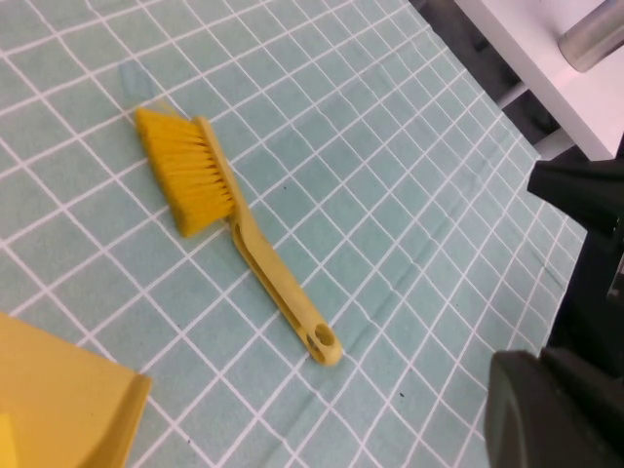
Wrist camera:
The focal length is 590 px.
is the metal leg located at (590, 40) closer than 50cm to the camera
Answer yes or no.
no
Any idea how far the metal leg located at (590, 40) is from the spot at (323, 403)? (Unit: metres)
0.856m
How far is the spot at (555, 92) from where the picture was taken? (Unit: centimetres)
95.7cm
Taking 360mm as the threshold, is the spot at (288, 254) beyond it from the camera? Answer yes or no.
yes
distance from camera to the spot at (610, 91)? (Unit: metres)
1.079m
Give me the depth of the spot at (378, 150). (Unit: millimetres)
627mm
